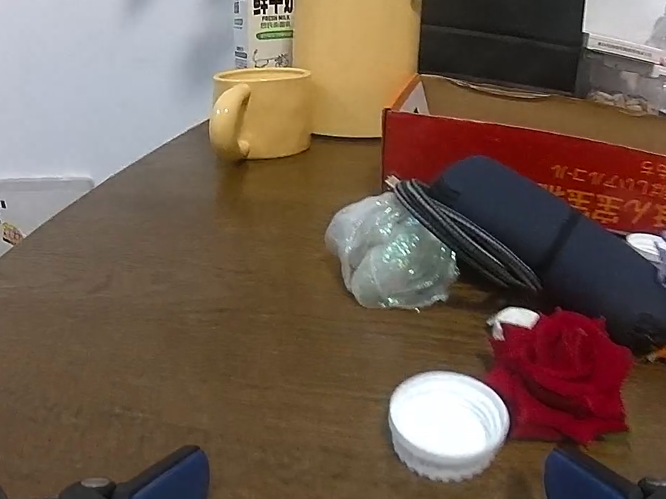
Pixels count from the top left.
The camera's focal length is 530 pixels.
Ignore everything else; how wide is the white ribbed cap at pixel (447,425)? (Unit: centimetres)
Maybe 4.1 cm.
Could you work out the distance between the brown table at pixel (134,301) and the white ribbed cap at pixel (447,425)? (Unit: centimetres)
Looks like 17.9 cm.
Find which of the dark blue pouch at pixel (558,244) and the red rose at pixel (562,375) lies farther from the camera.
I'd go with the dark blue pouch.
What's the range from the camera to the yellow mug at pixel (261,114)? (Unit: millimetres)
It's 438 mm away.
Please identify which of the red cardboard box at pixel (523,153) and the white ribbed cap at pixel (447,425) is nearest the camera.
It's the white ribbed cap.
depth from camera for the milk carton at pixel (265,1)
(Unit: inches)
Roughly 21.3 in from the viewpoint.
